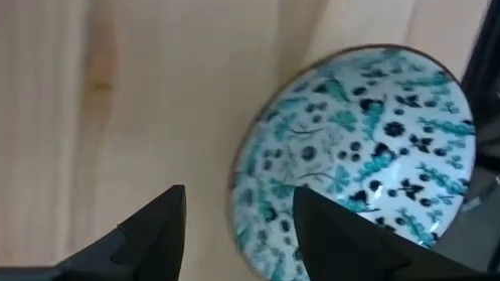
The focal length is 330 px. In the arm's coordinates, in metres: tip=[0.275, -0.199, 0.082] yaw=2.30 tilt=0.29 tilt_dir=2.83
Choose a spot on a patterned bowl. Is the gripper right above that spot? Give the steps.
Patterned bowl: pixel (361, 134)
Spot straight below the gripper: (197, 151)
Offset right in the picture ≈ 0.089 m
Offset up in the picture ≈ 0.011 m
Picture right, in the arm's axes = (cos(yaw), sin(yaw)) = (cos(2.30), sin(2.30)) = (-0.666, 0.746)
Picture up, in the arm's axes = (-sin(yaw), cos(yaw)) = (-0.746, -0.666)
Move = offset right × picture right + offset up × picture up = 0.089 × (-0.666, 0.746) + 0.011 × (-0.746, -0.666) = (-0.067, 0.059) m
Goal = tip + move = (0.275, -0.199) + (-0.067, 0.059) = (0.208, -0.140) m
Length of the move = √((-0.067)² + 0.059²) = 0.089 m
Lined up (within 0.02 m)? 0.089 ≥ 0.02, so no
